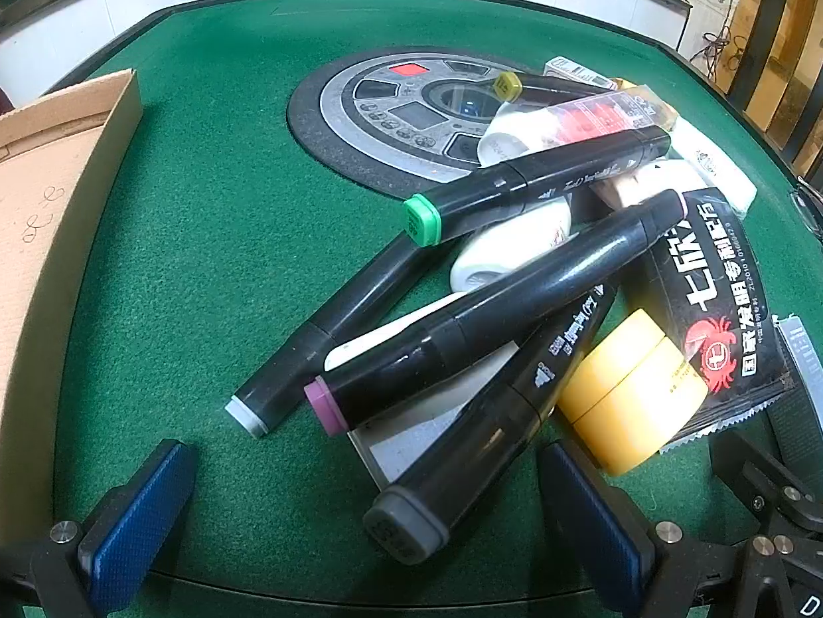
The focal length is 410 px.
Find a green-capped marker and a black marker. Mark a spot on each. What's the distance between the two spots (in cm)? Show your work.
Green-capped marker: pixel (423, 218), depth: about 9.6 cm
Black marker: pixel (412, 517), depth: about 6.2 cm
Gap in the image plane: about 5.8 cm
Depth gap = 9.6 - 6.2 = 3.4 cm
Total distance = sqrt(gap in the image plane^2 + depth gap^2) = sqrt(5.8^2 + 3.4^2) = 6.7 cm
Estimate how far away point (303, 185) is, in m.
0.17
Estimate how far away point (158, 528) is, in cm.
8.1
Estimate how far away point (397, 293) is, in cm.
13.2
